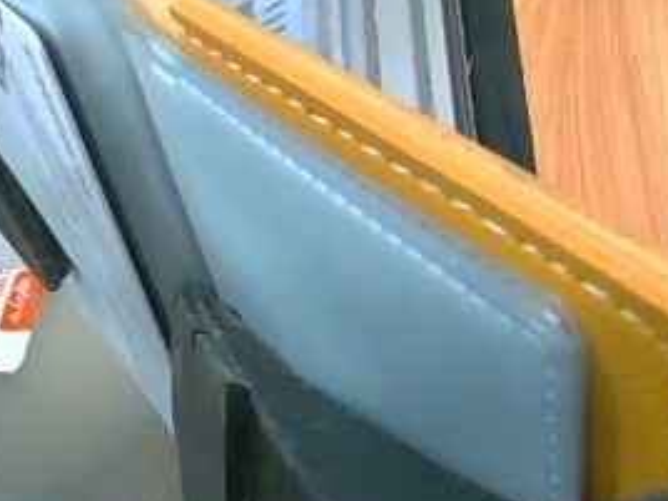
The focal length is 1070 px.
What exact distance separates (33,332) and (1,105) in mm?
581

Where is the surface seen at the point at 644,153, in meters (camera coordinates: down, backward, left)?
(-0.042, -0.487, -0.124)

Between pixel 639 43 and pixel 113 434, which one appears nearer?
pixel 639 43

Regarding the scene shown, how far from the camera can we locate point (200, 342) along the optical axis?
0.400 feet

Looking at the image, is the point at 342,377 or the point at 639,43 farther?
the point at 639,43

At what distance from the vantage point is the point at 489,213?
9.1 cm

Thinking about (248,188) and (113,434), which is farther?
(113,434)

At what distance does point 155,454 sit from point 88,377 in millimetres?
84

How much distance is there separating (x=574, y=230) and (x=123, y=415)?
1.820 ft

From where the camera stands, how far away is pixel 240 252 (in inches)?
4.61

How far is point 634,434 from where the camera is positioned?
8.8 centimetres

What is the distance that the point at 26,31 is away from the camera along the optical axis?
118mm

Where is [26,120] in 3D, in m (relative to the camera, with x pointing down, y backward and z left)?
(-0.017, -0.138, 0.041)

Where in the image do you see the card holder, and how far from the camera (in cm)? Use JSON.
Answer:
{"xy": [659, 337], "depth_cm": 8.4}

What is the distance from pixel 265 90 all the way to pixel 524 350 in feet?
0.106

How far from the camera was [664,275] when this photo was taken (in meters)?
0.084

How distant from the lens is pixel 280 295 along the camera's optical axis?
0.374 feet

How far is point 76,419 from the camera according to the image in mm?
641
